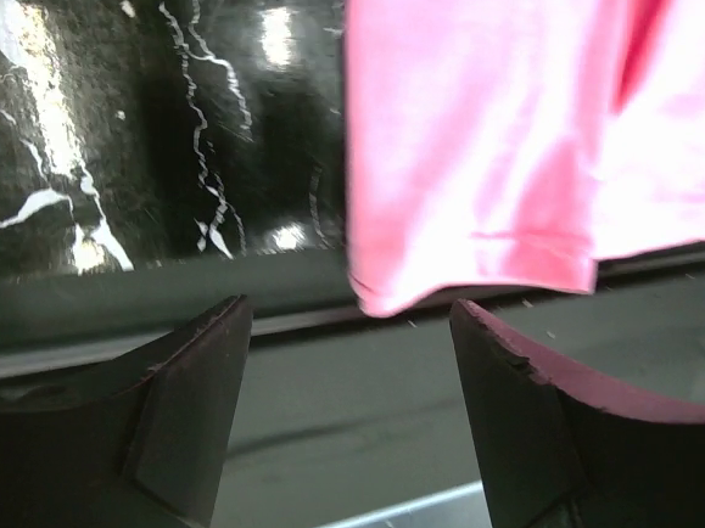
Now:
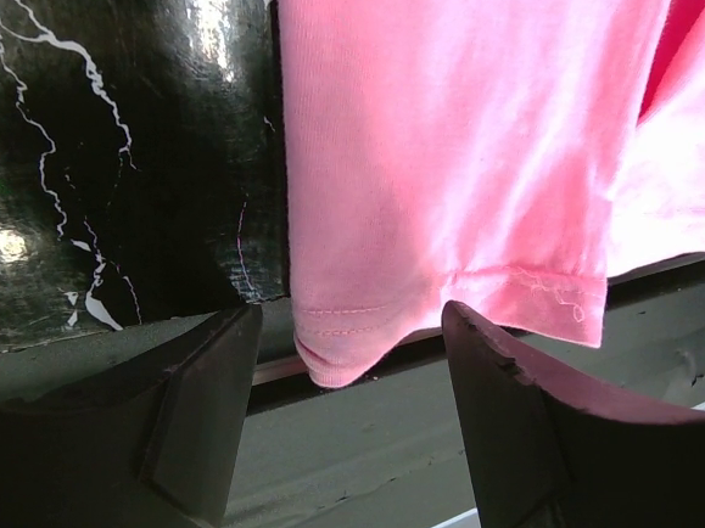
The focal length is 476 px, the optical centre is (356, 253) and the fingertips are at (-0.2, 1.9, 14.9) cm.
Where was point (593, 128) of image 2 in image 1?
[576, 120]
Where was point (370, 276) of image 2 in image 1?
[406, 232]
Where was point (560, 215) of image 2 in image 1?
[556, 189]
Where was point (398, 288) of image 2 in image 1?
[429, 239]
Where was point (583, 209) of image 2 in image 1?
[574, 184]
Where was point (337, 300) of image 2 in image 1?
[381, 246]
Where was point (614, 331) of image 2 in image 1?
[629, 310]
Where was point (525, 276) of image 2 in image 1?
[530, 238]
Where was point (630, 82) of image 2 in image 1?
[606, 84]
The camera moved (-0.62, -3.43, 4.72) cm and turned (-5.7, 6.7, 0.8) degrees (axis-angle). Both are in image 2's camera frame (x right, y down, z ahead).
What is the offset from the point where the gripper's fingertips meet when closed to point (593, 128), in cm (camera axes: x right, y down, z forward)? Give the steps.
Match in image 1: (576, 120)
Lens distortion: small
With the camera's turn undone = (576, 120) rotated by (5.7, -6.7, -0.8) degrees = (515, 72)
Parallax in x = 515 - 593 = -78 px
Pixels from centre = 515 - 356 = 159 px
Depth = (focal length · move right - pixels from centre · move ahead) / parallax = (476 · (-0.62) - 159 · 4.72) / (-78) = (-295.12 - 750.48) / (-78) = -1045.6 / (-78) = 13.4 cm
Right of the camera = (x - centre x) · depth / focal length = (593 - 356) · 13.4 / 476 = 6.7 cm
Down from the camera = (y - centre y) · depth / focal length = (128 - 253) · 13.4 / 476 = -3.5 cm
Offset = (right, down, depth) - fingertips = (6.7, -3.5, 13.4) - (-0.2, 1.9, 14.9) = (6.9, -5.4, -1.5) cm
Would the fingertips close on that exact spot? no
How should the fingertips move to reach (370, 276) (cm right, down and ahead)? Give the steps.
Match in image 1: (406, 232)
Lens distortion: small
With the camera's turn undone = (406, 232) rotated by (5.7, -6.7, -0.8) degrees = (350, 184)
Parallax in y = 184 - 276 = -92 px
Pixels from centre = 184 - 253 = -69 px
Depth = (focal length · move down - pixels from centre · move ahead) / parallax = (476 · (-3.43) - (-69) · 4.72) / (-92) = (-1632.68 - (-325.68)) / (-92) = -1307 / (-92) = 14.2 cm
Right of the camera = (x - centre x) · depth / focal length = (370 - 356) · 14.2 / 476 = 0.4 cm
Down from the camera = (y - centre y) · depth / focal length = (276 - 253) · 14.2 / 476 = 0.7 cm
Offset = (right, down, depth) - fingertips = (0.4, 0.7, 14.2) - (-0.2, 1.9, 14.9) = (0.6, -1.2, -0.7) cm
Would the fingertips close on that exact spot? maybe
